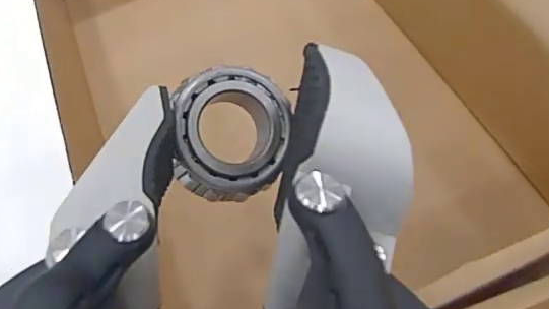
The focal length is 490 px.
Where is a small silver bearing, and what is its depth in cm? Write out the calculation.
Pixel: (211, 176)
Edge pixels: (231, 67), (231, 200)
Apparent size = 200 - 67 = 133 px
True size ≈ 3.4 cm
Depth = focal length * true size / apparent size = 490 * 3.4 / 133 = 12.5 cm
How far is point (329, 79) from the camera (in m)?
0.11
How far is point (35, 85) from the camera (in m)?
0.35
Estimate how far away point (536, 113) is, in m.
0.21
